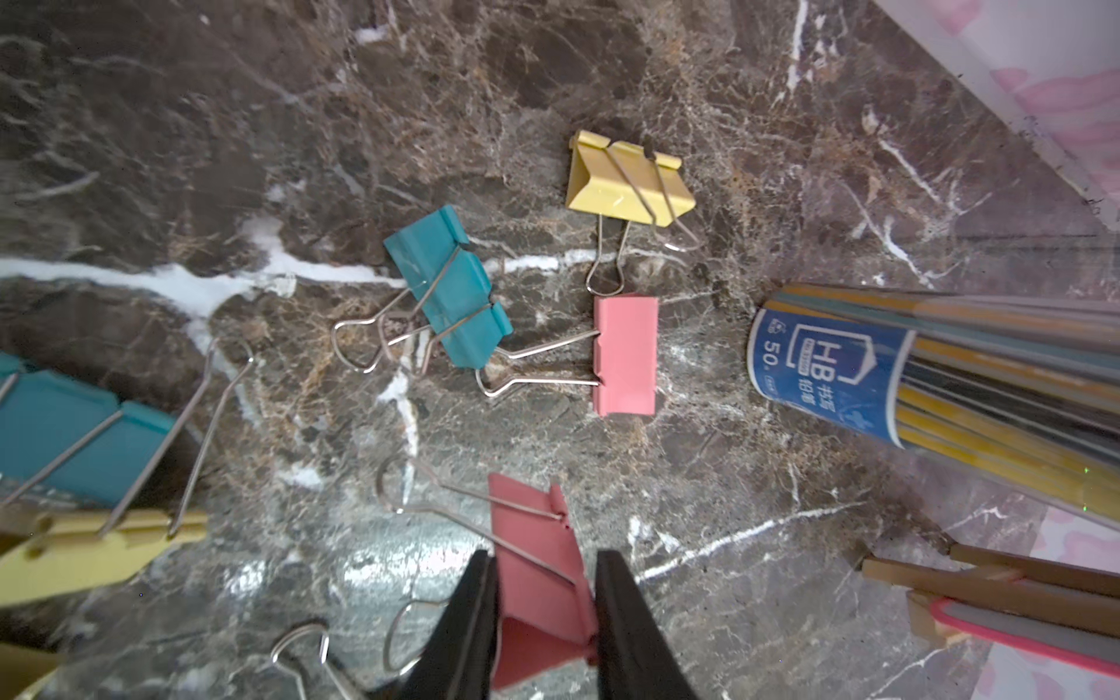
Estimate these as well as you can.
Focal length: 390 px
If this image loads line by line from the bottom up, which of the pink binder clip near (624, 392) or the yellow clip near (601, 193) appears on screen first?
The pink binder clip
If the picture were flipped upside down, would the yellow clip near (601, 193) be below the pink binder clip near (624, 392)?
Yes
